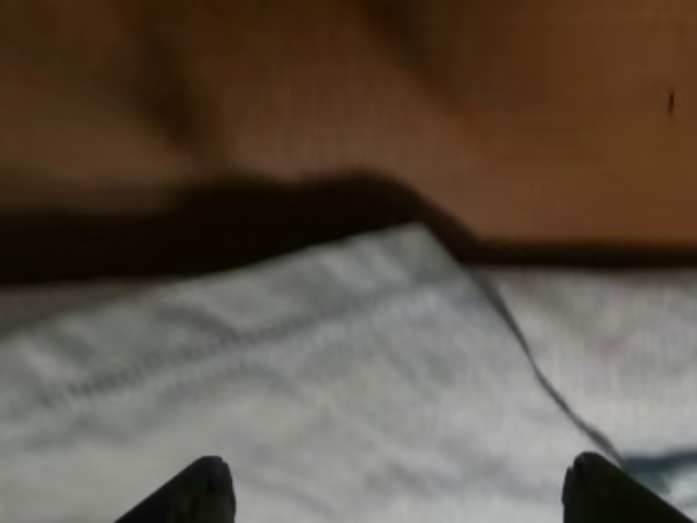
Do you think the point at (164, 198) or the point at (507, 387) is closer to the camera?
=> point at (164, 198)
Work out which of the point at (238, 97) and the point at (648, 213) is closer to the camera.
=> point at (238, 97)
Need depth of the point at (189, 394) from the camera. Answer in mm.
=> 168
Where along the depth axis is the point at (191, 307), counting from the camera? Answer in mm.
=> 159
